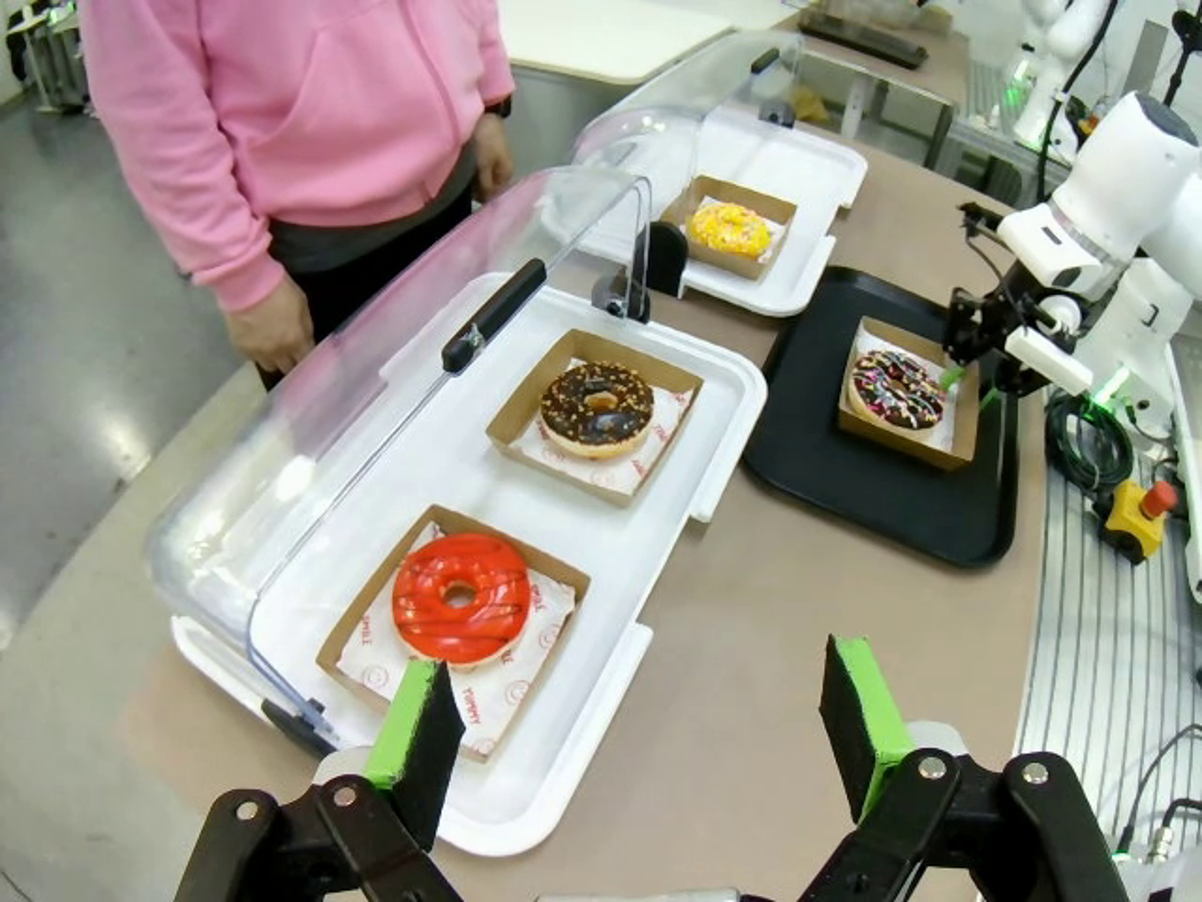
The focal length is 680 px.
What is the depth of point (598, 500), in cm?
51.8
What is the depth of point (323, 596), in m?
0.454
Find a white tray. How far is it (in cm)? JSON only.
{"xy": [508, 803], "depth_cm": 37.7}
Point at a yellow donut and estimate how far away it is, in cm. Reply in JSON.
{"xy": [724, 226], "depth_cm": 71.5}
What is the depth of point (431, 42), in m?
0.587
